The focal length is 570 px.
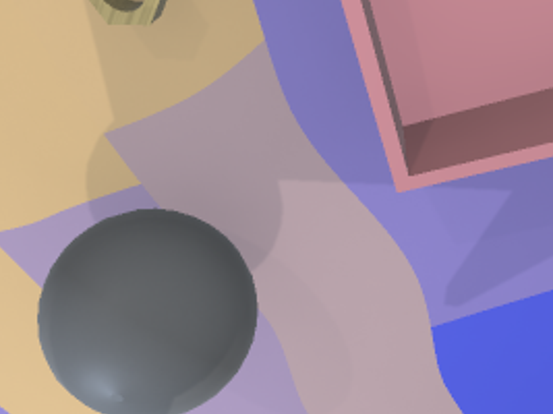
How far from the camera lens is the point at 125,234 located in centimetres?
10.7

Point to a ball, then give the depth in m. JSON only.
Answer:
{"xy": [148, 315], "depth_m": 0.099}

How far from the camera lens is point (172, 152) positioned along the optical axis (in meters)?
0.123

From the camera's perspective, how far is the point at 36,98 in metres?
0.120

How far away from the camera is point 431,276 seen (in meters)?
0.133

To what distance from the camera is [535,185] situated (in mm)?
115
